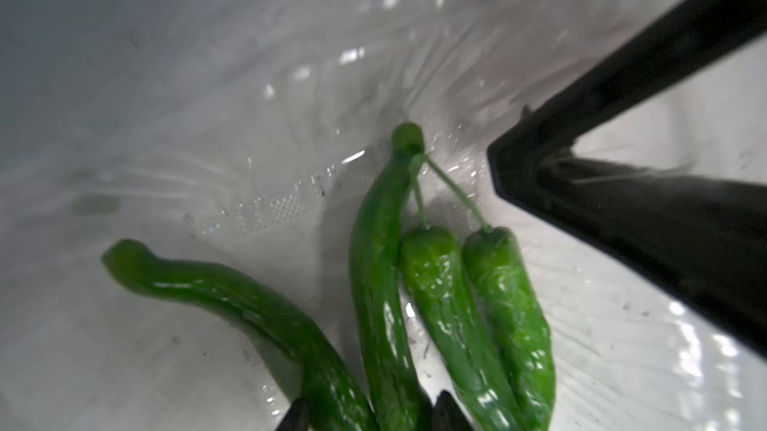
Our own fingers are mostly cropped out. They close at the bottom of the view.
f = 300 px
Please find the distance between the slim glossy green peppers at pixel (380, 303) and the gripper's fingertips.
A. 5 cm
B. 3 cm
B. 3 cm
